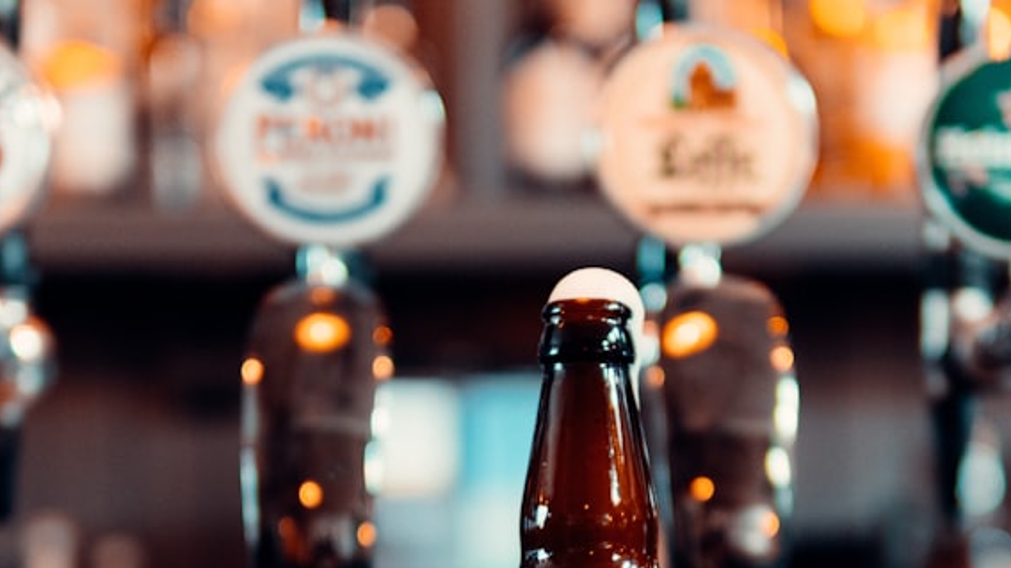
### In the real world, how wide is the round tap badge at (330, 141)?
A: 160 mm
B: 43 mm
C: 22 mm
D: 83 mm
D

